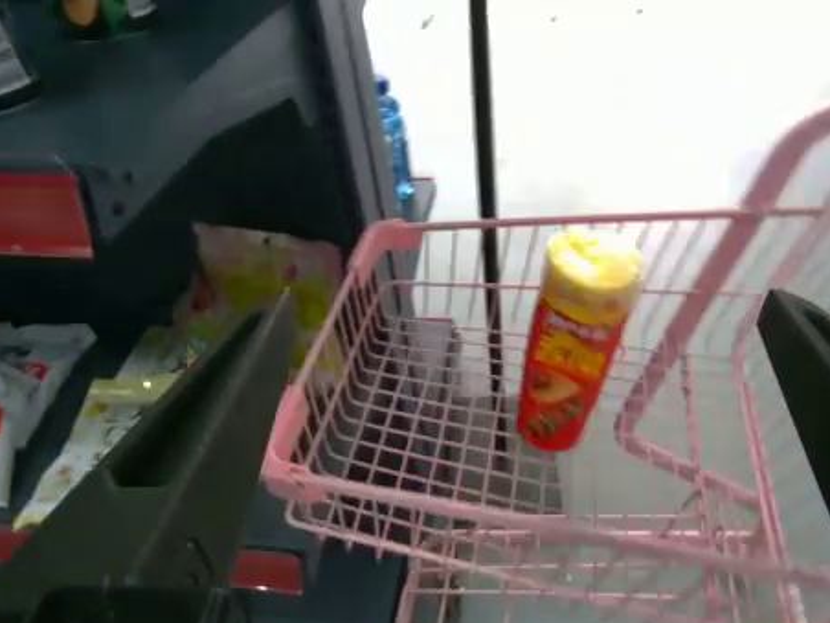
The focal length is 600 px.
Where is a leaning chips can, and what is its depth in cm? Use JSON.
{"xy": [564, 361], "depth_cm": 46.7}
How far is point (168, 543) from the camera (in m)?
0.07
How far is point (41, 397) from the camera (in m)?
0.68
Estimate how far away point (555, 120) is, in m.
2.28
